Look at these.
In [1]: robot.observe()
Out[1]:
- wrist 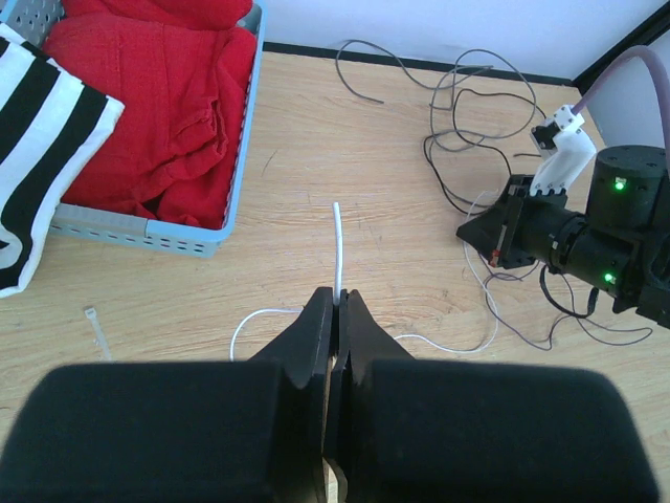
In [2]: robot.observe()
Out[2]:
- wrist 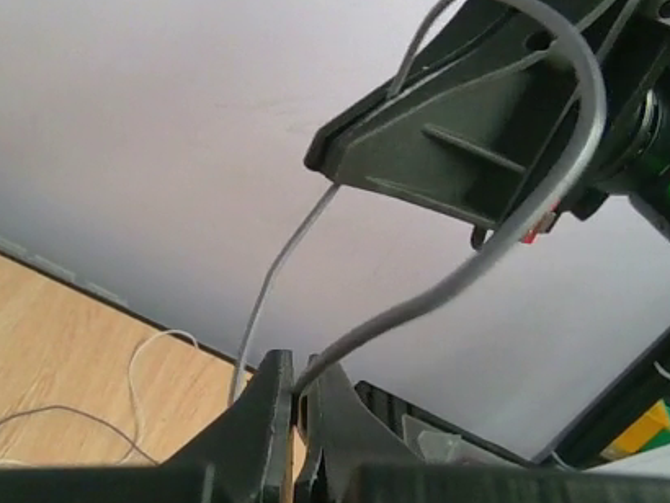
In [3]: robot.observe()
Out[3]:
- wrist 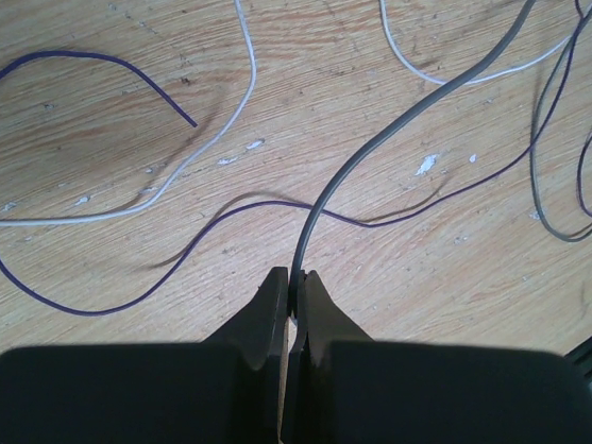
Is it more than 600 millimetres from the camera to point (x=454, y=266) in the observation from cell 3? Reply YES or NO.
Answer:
NO
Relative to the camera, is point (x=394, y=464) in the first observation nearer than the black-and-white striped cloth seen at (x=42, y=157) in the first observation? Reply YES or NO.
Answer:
YES
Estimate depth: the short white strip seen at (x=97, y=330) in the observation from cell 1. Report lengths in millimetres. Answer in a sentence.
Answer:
The range from the camera to the short white strip seen at (x=97, y=330) in the observation from cell 1 is 348 millimetres.
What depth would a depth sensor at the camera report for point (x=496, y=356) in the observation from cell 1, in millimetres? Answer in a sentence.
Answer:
The camera depth at point (x=496, y=356) in the observation from cell 1 is 485 millimetres.
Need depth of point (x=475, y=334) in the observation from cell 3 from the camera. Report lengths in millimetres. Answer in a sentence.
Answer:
Point (x=475, y=334) in the observation from cell 3 sits 314 millimetres from the camera.
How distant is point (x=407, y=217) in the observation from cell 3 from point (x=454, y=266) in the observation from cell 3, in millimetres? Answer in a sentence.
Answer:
The distance separating point (x=454, y=266) in the observation from cell 3 and point (x=407, y=217) in the observation from cell 3 is roughly 60 millimetres.
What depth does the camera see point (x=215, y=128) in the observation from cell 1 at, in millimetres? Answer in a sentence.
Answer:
The depth of point (x=215, y=128) in the observation from cell 1 is 379 millimetres.
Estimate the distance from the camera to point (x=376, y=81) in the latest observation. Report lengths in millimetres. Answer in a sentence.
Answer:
The distance from the camera to point (x=376, y=81) in the latest observation comes out to 213 millimetres.
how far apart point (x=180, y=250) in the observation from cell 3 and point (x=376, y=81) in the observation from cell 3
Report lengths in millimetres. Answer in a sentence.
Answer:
The vector from point (x=180, y=250) in the observation from cell 3 to point (x=376, y=81) in the observation from cell 3 has a length of 130 millimetres.
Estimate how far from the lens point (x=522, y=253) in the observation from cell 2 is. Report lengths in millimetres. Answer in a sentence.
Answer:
The distance from the camera to point (x=522, y=253) in the observation from cell 2 is 717 millimetres.
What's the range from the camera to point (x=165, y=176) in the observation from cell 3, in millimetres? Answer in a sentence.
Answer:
From the lens, point (x=165, y=176) in the observation from cell 3 is about 186 millimetres away.
